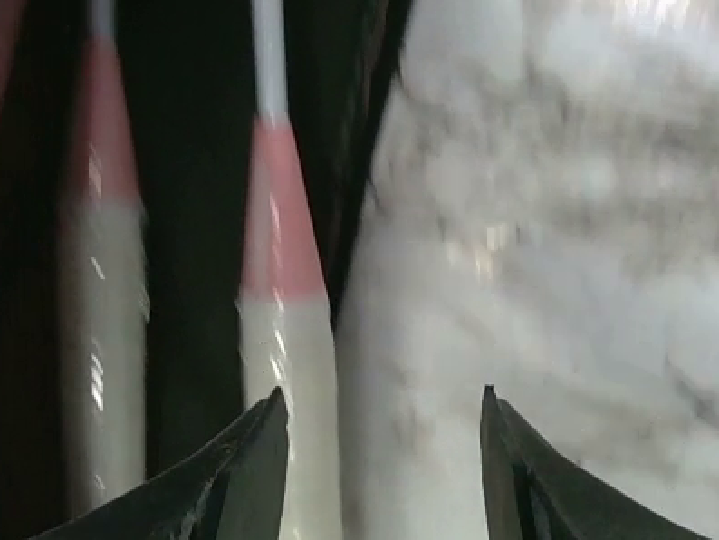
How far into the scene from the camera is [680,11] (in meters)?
0.16

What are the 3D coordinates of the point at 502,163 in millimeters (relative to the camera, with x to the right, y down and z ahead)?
(39, -28, 191)

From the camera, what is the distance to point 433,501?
225 millimetres

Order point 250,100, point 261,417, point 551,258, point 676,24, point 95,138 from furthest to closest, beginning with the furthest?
point 95,138 → point 250,100 → point 551,258 → point 676,24 → point 261,417

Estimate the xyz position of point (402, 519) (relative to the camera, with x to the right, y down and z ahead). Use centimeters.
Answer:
(1.5, 8.3, 23.3)

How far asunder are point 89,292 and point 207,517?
0.18 m

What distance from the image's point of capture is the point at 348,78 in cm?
20.6

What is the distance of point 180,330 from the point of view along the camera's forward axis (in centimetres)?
25.7

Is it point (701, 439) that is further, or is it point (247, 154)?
point (247, 154)

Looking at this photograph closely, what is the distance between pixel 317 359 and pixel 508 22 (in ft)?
0.35

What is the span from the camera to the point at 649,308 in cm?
17.9

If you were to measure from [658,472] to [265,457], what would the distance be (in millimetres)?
118

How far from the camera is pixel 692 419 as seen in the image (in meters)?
0.18

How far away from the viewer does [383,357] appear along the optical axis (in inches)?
8.80

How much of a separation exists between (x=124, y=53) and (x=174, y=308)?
0.09 metres

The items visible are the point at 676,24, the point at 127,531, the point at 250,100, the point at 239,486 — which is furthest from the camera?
the point at 250,100

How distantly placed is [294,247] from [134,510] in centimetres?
12.2

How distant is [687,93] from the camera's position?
165 mm

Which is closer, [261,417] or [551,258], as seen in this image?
[261,417]

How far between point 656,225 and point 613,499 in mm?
104

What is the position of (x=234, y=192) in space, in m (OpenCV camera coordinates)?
(-0.040, -0.024, 0.235)

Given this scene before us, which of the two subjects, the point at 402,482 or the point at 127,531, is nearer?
the point at 127,531

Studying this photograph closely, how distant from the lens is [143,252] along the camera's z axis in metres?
0.26
